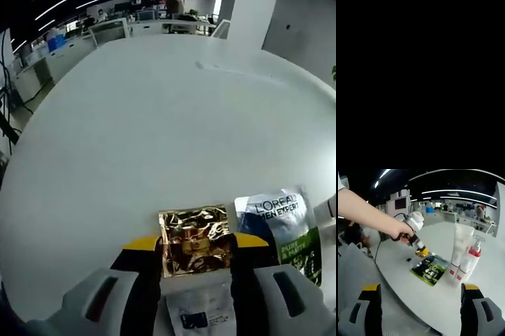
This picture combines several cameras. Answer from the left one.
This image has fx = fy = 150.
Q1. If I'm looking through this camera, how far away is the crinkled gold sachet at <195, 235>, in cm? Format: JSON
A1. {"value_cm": 11}

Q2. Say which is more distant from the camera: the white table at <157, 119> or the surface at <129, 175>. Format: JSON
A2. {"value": "white table at <157, 119>"}

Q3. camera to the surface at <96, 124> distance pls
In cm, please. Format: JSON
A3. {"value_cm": 20}

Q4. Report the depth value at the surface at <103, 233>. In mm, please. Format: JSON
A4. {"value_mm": 127}

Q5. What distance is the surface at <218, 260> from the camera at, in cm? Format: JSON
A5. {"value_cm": 10}

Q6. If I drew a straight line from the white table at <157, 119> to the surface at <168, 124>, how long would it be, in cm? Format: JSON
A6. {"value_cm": 2}

